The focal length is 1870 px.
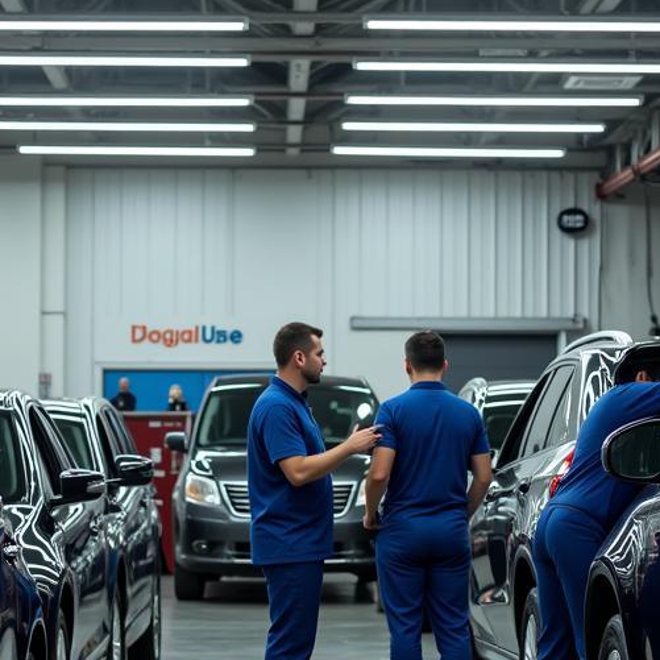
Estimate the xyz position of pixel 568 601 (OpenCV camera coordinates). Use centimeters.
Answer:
(89, 101, 696)

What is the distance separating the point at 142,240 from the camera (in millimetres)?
28747

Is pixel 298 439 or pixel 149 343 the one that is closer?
pixel 298 439

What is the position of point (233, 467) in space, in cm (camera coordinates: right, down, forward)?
(-85, 121, 1644)

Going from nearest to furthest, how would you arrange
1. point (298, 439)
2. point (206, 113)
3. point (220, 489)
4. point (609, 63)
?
point (298, 439), point (220, 489), point (609, 63), point (206, 113)

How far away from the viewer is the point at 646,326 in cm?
2907

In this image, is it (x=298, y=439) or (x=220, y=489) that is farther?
(x=220, y=489)

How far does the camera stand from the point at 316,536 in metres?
7.97

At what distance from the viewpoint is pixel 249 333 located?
94.3 ft

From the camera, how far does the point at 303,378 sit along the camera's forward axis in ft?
26.6

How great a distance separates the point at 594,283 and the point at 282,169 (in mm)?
5098

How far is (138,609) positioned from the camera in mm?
10597

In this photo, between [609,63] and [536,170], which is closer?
[609,63]

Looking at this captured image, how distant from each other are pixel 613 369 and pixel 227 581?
13173 millimetres

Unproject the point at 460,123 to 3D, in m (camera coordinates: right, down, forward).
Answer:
(1.63, -2.58, 23.70)

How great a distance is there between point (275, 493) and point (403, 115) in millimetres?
18887

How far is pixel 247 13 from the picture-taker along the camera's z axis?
1873 cm

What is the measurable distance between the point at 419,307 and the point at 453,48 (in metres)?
8.98

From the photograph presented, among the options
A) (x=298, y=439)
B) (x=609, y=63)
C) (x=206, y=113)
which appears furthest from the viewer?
(x=206, y=113)

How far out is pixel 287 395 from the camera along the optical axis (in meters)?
8.00

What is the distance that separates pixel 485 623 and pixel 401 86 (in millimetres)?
14793

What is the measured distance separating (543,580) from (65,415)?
445 cm

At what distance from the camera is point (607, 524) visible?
699cm
